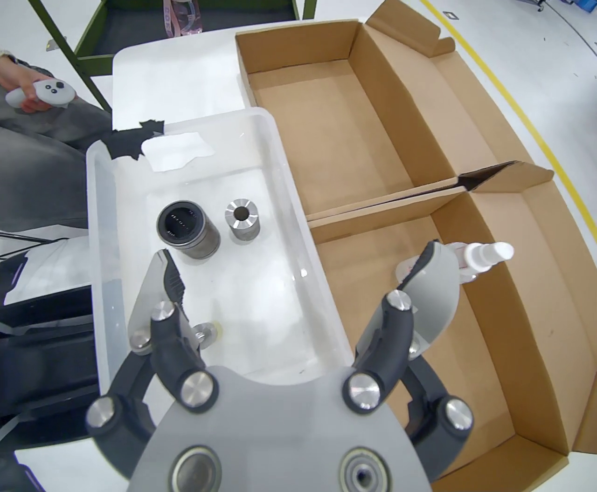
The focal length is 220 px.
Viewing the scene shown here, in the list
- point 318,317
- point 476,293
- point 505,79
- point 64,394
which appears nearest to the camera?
point 318,317

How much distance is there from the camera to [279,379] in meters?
0.26

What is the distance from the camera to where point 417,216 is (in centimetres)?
31.0

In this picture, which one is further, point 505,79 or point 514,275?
point 505,79

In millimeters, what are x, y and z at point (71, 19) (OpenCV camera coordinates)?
(-1450, -1440, 1269)

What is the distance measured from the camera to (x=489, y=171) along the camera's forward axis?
25.2 cm

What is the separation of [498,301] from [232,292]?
32.6 centimetres

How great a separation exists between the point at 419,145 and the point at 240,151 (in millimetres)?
251

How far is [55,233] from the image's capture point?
0.56 metres

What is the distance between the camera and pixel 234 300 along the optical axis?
27.9cm

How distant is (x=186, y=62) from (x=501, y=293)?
602mm

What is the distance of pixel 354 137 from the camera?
357 mm

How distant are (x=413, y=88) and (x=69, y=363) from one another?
0.89 meters

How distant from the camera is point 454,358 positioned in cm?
26.8

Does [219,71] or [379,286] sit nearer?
[379,286]

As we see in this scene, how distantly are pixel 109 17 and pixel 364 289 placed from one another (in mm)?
1143

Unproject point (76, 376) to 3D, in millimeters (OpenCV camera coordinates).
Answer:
(-503, 331, 483)

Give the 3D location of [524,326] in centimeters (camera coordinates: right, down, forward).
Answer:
(26.1, 10.2, 22.6)

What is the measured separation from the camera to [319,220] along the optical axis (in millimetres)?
243

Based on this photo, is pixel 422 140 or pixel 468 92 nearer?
pixel 422 140

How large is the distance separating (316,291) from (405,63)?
0.40 metres

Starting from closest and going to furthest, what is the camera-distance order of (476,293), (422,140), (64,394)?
(476,293)
(422,140)
(64,394)

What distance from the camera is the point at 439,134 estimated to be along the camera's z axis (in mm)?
292
